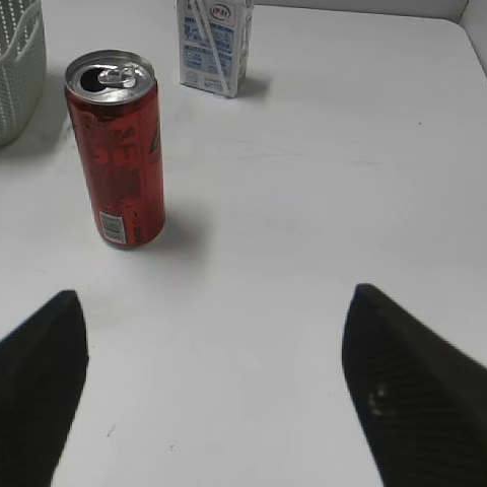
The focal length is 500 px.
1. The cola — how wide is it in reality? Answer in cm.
About 5.3 cm
